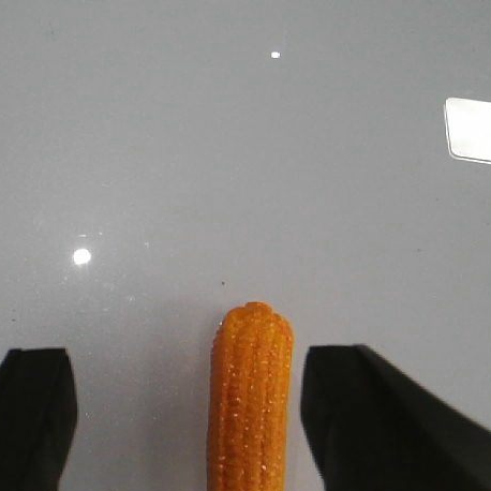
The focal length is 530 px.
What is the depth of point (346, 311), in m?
0.355
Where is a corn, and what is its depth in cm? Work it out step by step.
Position in the image: (254, 340)
Endpoints: (210, 406), (285, 411)
Span in the image = sqrt((285 - 210)^2 + (411 - 406)^2) = 75 px
Real span: about 4.0 cm
Depth = focal length * real span / span in the image = 530 * 4.0 / 75 = 28.3 cm
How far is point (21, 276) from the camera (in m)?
0.365
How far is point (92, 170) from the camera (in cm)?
41.7
